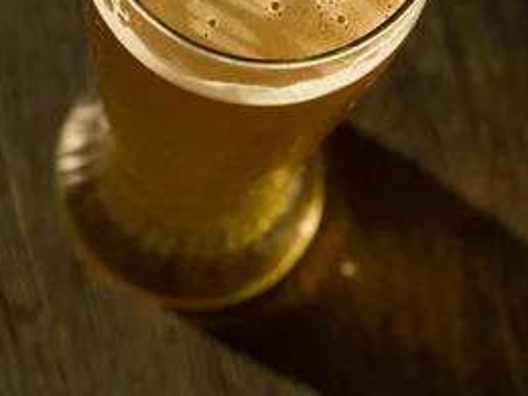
range to the beer glass at pixel (224, 100) (centimeters)	46.3
the glass base at pixel (181, 244) depth estimate (centimeters)	57.3
the point at (7, 179) observed depth (centimeters)	55.7
depth at the point at (303, 224) (centimeters)	56.3
Euclidean the glass base at pixel (181, 244)–the beer glass at pixel (224, 100) (centimeters)	11.9
the point at (98, 143) distance from viewpoint (centimeters)	57.3
straight-line distance the point at (303, 224) to the point at (7, 179) (centimeters)	8.0
